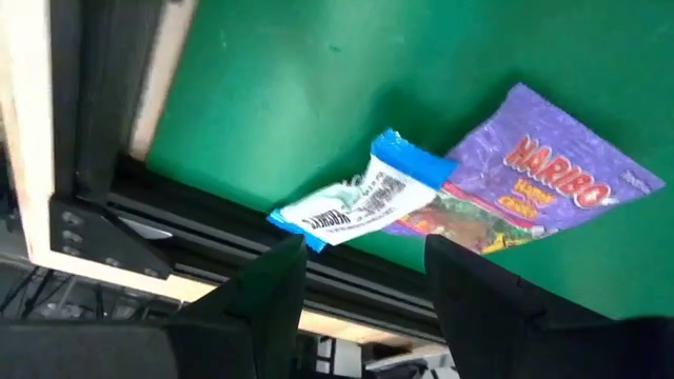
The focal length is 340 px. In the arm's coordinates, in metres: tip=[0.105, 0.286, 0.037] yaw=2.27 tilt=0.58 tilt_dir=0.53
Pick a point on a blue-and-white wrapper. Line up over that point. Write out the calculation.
Blue-and-white wrapper: at (358, 195)
Spot straight below the gripper: (374, 188)
Error right in the picture ≈ -0.006 m
Error up in the picture ≈ -0.009 m
Picture right, in the arm's axes = (cos(yaw), sin(yaw)) = (cos(2.27), sin(2.27)) = (-0.644, 0.765)
Picture up, in the arm's axes = (-sin(yaw), cos(yaw)) = (-0.765, -0.644)
Move = error right × picture right + error up × picture up = -0.006 × (-0.644, 0.765) + (-0.009) × (-0.765, -0.644) = (0.011, 0.001) m
Goal = tip + move = (0.105, 0.286) + (0.011, 0.001) = (0.116, 0.287) m
Length of the move = √(0.011² + 0.001²) = 0.011 m
Lined up to begin with (within 0.02 m)? 0.011 < 0.02, so yes
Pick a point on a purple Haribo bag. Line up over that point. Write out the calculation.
Purple Haribo bag: at (537, 183)
Spot straight below the gripper: (374, 188)
Error right in the picture ≈ 0.060 m
Error up in the picture ≈ -0.001 m
Picture right, in the arm's axes = (cos(yaw), sin(yaw)) = (cos(2.27), sin(2.27)) = (-0.644, 0.765)
Picture up, in the arm's axes = (-sin(yaw), cos(yaw)) = (-0.765, -0.644)
Move = error right × picture right + error up × picture up = 0.060 × (-0.644, 0.765) + (-0.001) × (-0.765, -0.644) = (-0.038, 0.047) m
Goal = tip + move = (0.105, 0.286) + (-0.038, 0.047) = (0.067, 0.333) m
Length of the move = √((-0.038)² + 0.047²) = 0.060 m
Lined up to begin with (within 0.02 m)? 0.060 ≥ 0.02, so no
